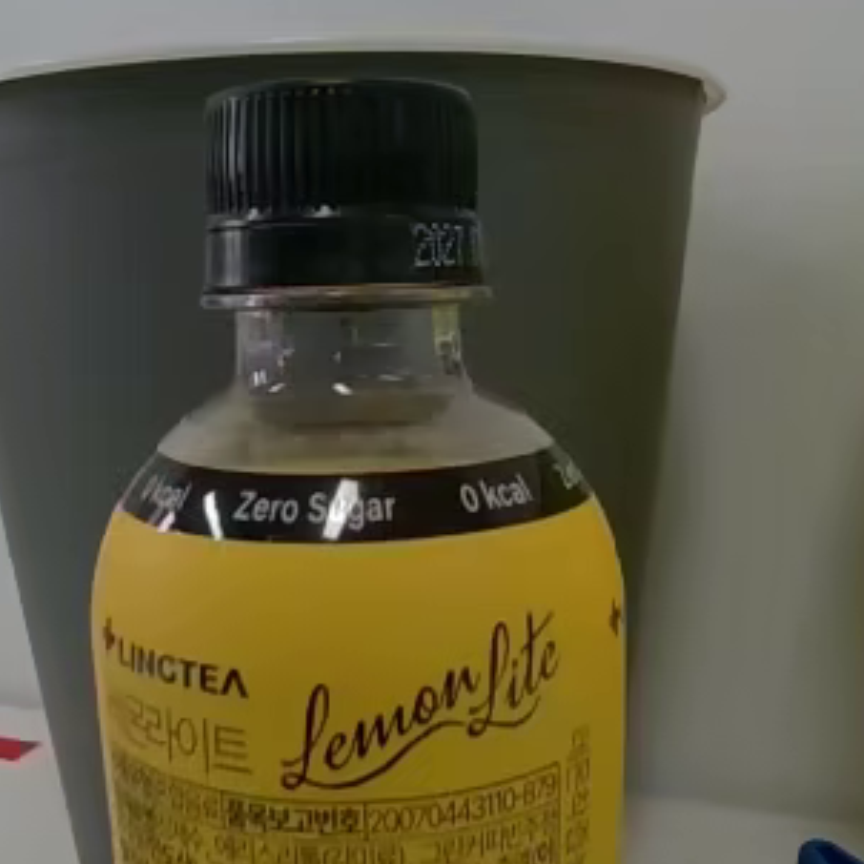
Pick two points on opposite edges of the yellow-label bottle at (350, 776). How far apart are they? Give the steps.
Physical size: about 5.7 cm
Opposite edges: (110, 776), (619, 776)
Apparent size = 619 - 110 = 509 px
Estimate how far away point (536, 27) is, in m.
0.358
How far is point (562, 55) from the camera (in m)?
0.212
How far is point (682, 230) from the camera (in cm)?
26.7
